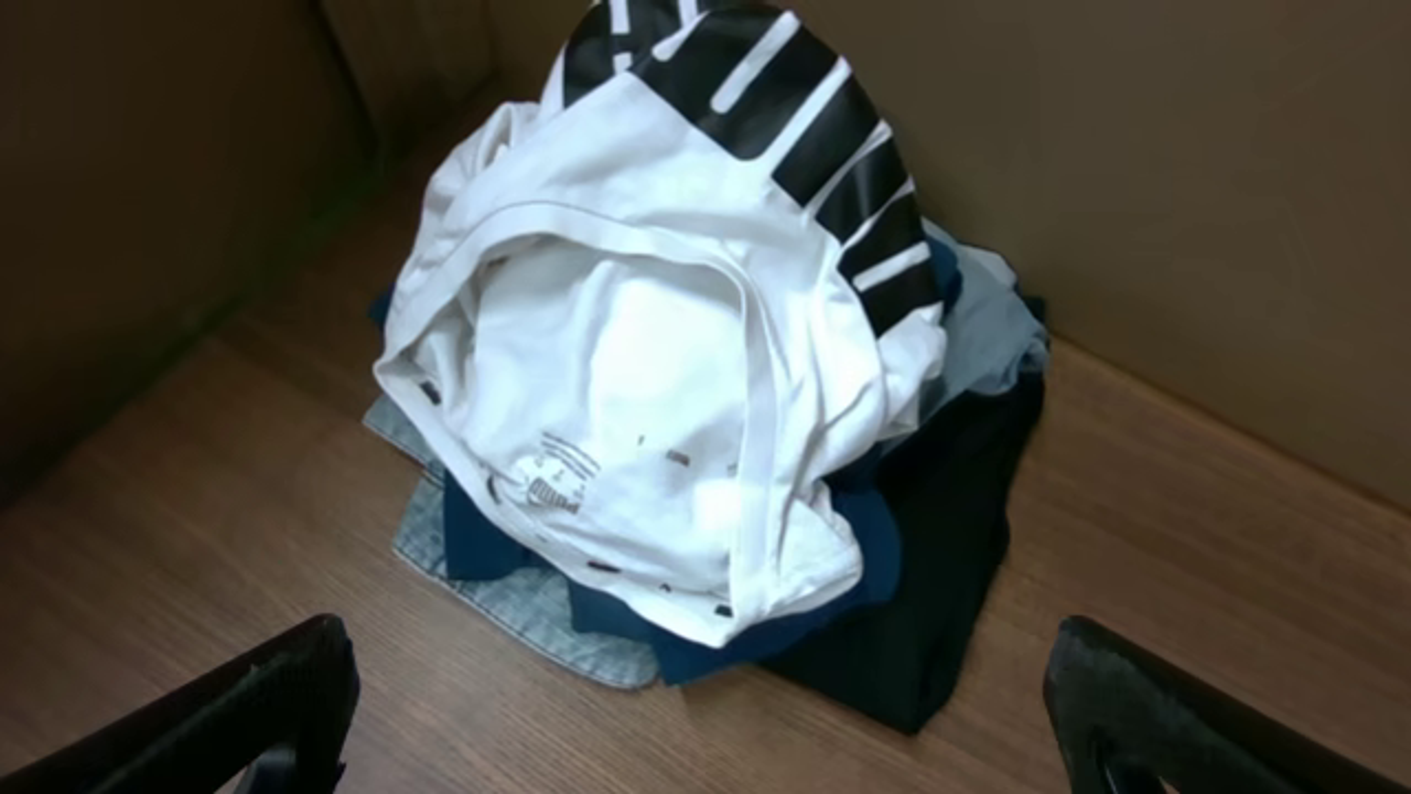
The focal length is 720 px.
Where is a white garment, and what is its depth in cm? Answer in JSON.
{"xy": [640, 371], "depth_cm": 27.3}
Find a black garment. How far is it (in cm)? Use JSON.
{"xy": [885, 658], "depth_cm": 31.8}
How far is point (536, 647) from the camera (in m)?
0.325
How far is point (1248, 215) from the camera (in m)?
0.316
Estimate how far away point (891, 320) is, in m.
0.303
